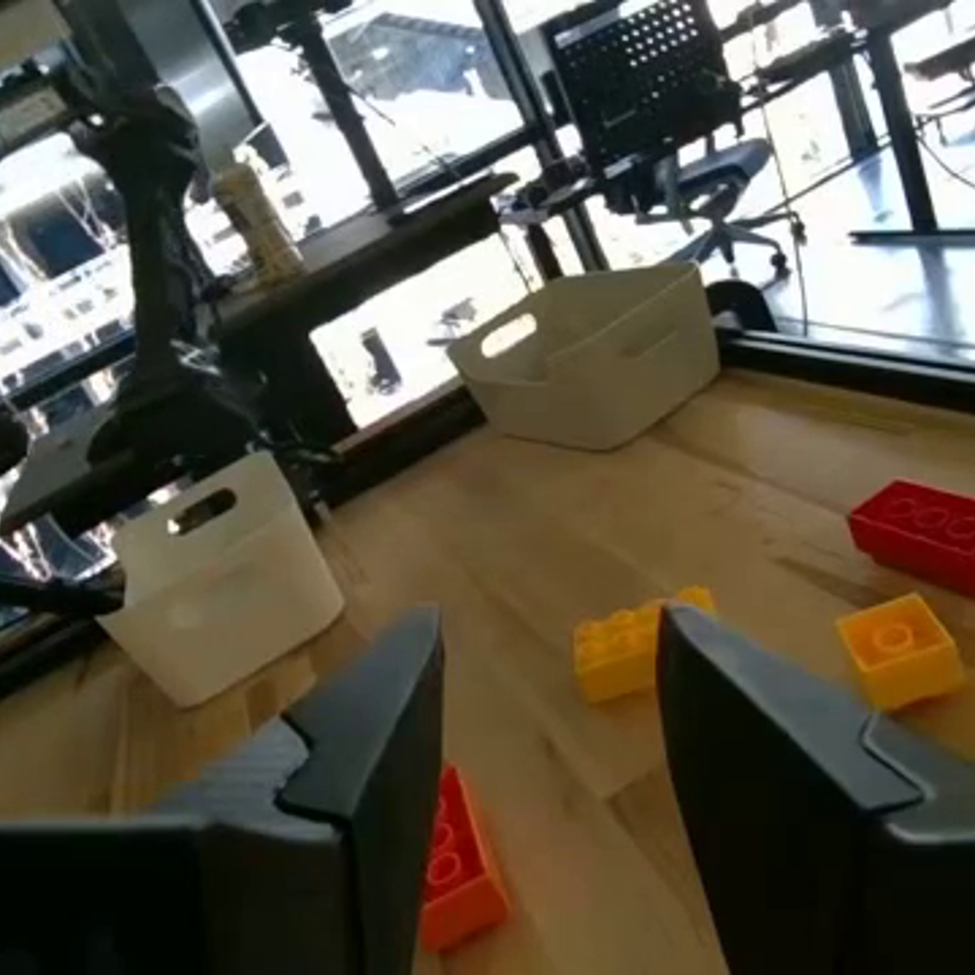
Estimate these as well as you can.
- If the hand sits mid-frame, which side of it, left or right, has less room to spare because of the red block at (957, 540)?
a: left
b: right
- b
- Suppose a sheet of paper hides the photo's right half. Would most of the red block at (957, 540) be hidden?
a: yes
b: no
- a
